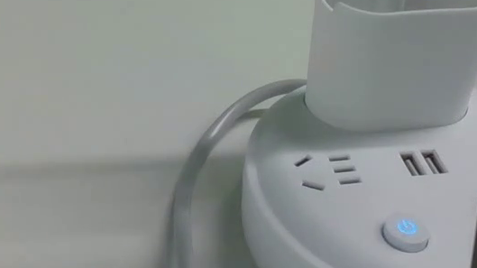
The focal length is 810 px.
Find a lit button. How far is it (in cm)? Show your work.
Pixel: (406, 233)
Edges: (381, 228), (429, 238)
Apparent span = √((429 - 381)² + (238 - 228)²) = 49 px
True span ≈ 1.6 cm
Depth = focal length × true span / apparent span = 810 × 1.6 / 49 = 26.4 cm
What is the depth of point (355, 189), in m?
0.292
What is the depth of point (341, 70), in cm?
30.8
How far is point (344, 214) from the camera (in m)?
0.282
